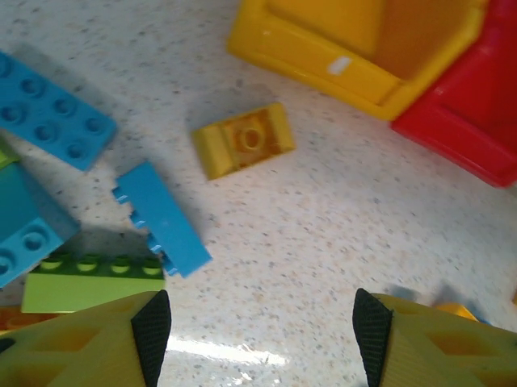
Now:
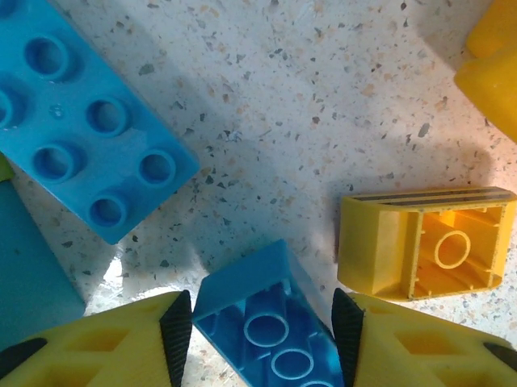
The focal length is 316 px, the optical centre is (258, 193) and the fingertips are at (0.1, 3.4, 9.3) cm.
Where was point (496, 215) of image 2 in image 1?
[268, 114]
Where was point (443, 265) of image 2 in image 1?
[251, 147]
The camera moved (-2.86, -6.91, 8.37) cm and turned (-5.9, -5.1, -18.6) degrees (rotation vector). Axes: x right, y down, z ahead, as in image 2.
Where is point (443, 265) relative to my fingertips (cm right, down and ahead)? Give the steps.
Match in image 1: (251, 147)
Lens distortion: small
Corrected for the turn = (251, 147) rotated by (5.9, 5.1, 18.6) degrees = (300, 118)
Disparity in y = 118 - 265 = -147 px
Pixels from centre = 118 - 193 = -75 px
Depth = (focal length × move down - pixels from centre × move ahead) / disparity = (316 × (-6.91) - (-75) × 8.37) / (-147) = (-2183.56 - (-627.75)) / (-147) = -1555.81 / (-147) = 10.6 cm
Right of the camera = (x - centre x) × depth / focal length = (443 - 258) × 10.6 / 316 = 6.2 cm
Down from the camera = (y - centre y) × depth / focal length = (265 - 193) × 10.6 / 316 = 2.4 cm
Offset = (right, down, depth) - fingertips = (6.2, 2.4, 10.6) - (0.1, 3.4, 9.3) = (6.1, -1.0, 1.3) cm
Between the fingers? no
